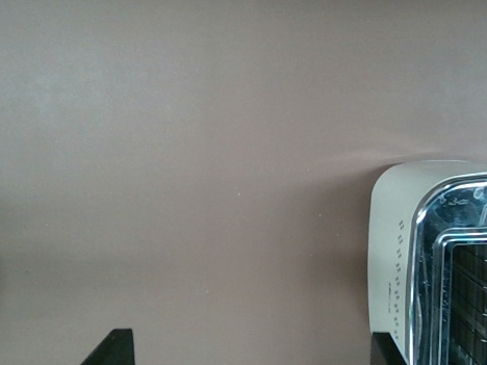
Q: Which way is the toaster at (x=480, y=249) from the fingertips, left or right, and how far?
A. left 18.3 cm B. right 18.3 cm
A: B
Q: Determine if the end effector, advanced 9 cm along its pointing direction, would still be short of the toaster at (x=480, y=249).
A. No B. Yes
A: B
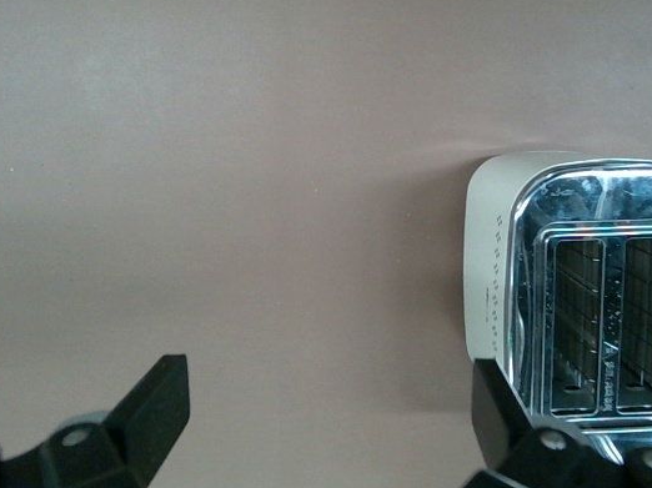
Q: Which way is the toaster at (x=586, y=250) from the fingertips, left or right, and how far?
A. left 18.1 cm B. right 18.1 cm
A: B
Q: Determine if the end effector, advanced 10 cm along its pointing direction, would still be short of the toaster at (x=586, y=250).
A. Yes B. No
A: A
